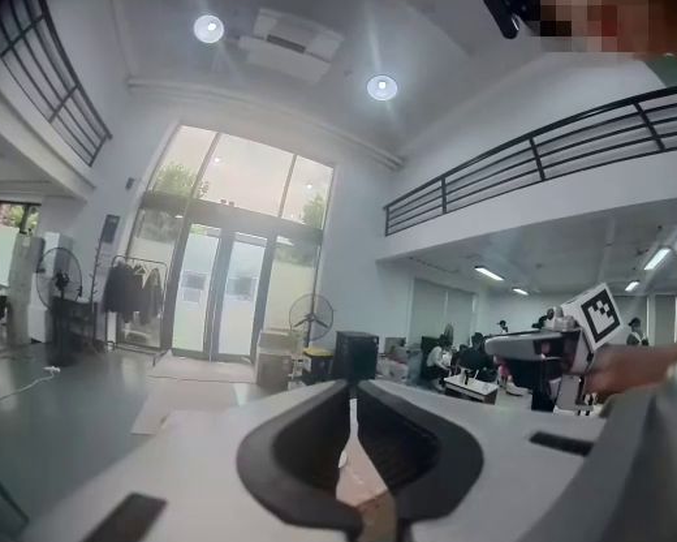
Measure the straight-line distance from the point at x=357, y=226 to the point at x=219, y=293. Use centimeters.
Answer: 298.1 centimeters
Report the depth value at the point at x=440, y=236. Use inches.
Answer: 101.2 inches
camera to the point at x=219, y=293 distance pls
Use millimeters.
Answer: 3104 millimeters
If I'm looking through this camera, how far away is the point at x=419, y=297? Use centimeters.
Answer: 463.4 centimeters
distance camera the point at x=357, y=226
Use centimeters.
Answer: 411.0 centimeters
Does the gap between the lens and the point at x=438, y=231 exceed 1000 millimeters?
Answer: Yes
